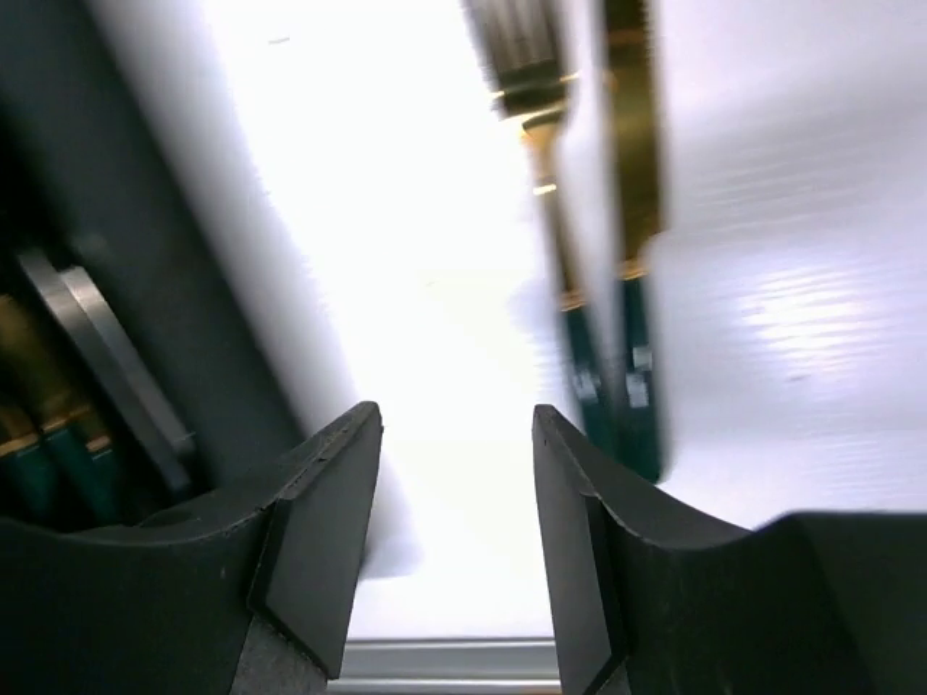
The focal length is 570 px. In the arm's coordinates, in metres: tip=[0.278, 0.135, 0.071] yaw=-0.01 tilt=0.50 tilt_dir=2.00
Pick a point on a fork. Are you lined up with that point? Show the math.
Fork: at (516, 29)
Where the gripper would land: (500, 328)
Offset right in the image ≈ 0.004 m
Offset up in the image ≈ 0.095 m
Image right, in the arm's axes = (cos(yaw), sin(yaw)) = (cos(-0.01), sin(-0.01)) = (1.000, -0.010)
Image up, in the arm's axes = (-sin(yaw), cos(yaw)) = (0.010, 1.000)
Move = offset right × image right + offset up × image up = 0.004 × (1.000, -0.010) + 0.095 × (0.010, 1.000) = (0.005, 0.095) m
Goal = tip + move = (0.278, 0.135) + (0.005, 0.095) = (0.283, 0.230) m
Length of the move = √(0.005² + 0.095²) = 0.095 m
Lined up (within 0.02 m)? 0.095 ≥ 0.02, so no
